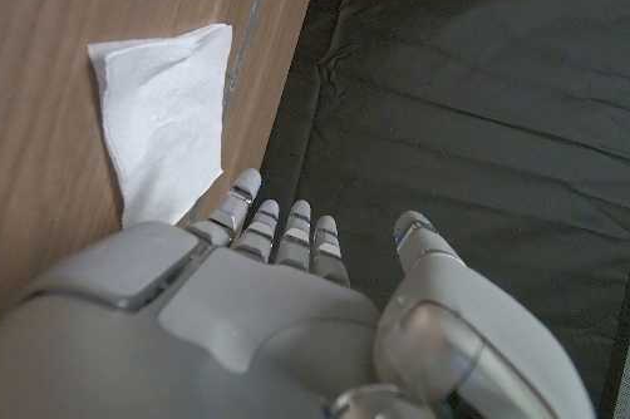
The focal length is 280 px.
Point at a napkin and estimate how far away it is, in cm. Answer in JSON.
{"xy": [166, 112], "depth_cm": 20.1}
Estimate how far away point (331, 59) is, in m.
0.58
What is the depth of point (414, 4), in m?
0.59
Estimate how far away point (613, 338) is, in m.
0.61
